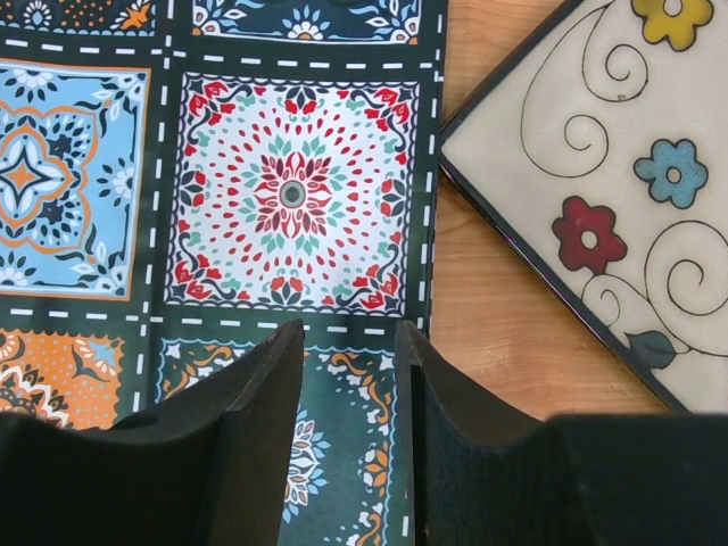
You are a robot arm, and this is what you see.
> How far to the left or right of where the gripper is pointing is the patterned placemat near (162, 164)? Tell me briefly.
For the patterned placemat near (162, 164): 0.085 metres left.
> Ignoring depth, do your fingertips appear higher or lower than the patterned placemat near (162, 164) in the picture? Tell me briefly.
The fingertips are lower in the picture.
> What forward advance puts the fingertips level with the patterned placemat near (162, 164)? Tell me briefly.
Approximately 0.094 metres.
